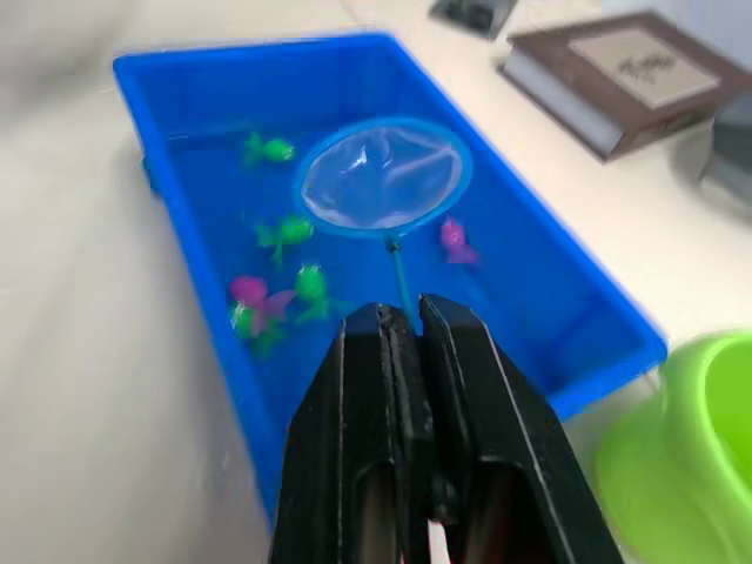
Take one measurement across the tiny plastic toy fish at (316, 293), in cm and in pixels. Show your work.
Physical span ≈ 3.2 cm
Opposite edges: (311, 265), (321, 317)
Span in the image = √((321 − 311)² + (317 − 265)²) = 53 px
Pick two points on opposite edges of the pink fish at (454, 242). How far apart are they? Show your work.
Physical span ≈ 3.2 cm
Opposite edges: (444, 223), (465, 262)
Span in the image = √((465 − 444)² + (262 − 223)²) = 44 px
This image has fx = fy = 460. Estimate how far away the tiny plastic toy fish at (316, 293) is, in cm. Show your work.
Distance = focal length × physical span / span in the image = 460 × 3.2 / 53 = 27.8 cm
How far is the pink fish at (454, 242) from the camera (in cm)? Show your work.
Distance = focal length × physical span / span in the image = 460 × 3.2 / 44 = 33.5 cm
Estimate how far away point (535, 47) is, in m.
0.50
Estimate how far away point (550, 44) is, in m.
0.51
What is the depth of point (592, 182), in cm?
42.6
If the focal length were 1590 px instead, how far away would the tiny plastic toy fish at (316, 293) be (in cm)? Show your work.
Distance = focal length × physical span / span in the image = 1590 × 3.2 / 53 = 96.0 cm
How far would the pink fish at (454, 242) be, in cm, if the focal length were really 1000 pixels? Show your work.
Distance = focal length × physical span / span in the image = 1000 × 3.2 / 44 = 72.7 cm
